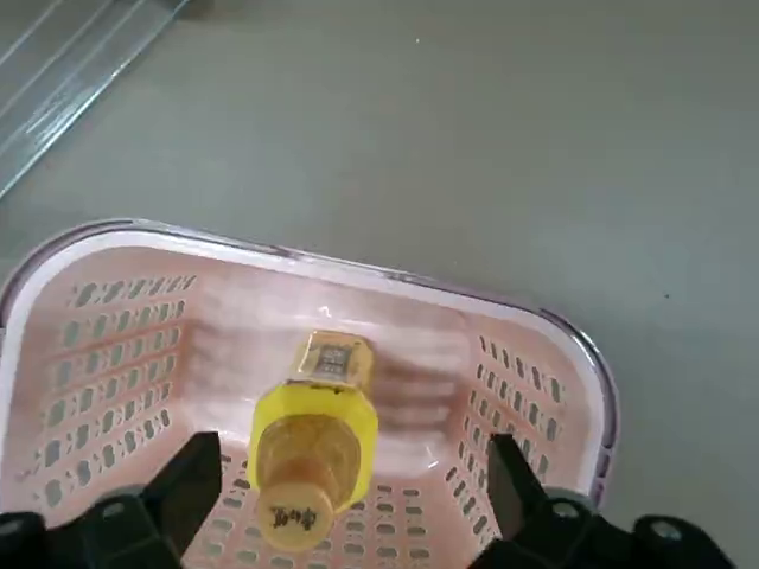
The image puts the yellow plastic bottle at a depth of 8 inches.
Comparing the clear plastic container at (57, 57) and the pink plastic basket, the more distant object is the clear plastic container.
